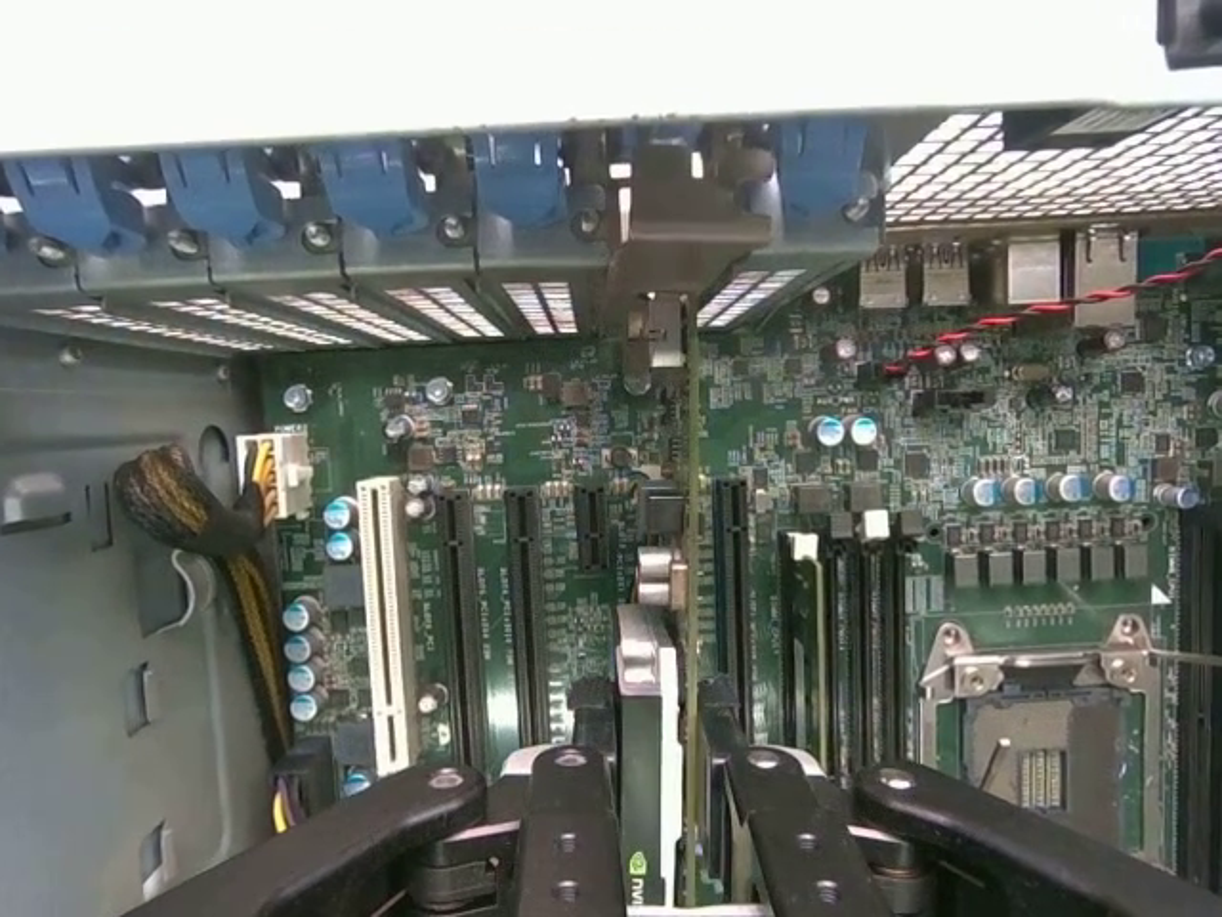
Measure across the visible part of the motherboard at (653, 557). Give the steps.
Physical size: about 27.5 cm
Opposite edges: (280, 548), (1179, 572)
Size in the image = sqrt((1179 - 280)^2 + (572 - 548)^2) = 899 px
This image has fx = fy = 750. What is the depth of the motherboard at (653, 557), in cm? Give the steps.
Distance from the camera = focal length * physical size / size in the image = 750 * 27.5 / 899 = 22.9 cm
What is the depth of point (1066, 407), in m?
0.225
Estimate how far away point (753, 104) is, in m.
0.072
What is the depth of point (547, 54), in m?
0.071
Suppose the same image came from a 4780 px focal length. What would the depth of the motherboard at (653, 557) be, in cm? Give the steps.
Distance from the camera = focal length * physical size / size in the image = 4780 * 27.5 / 899 = 146.2 cm
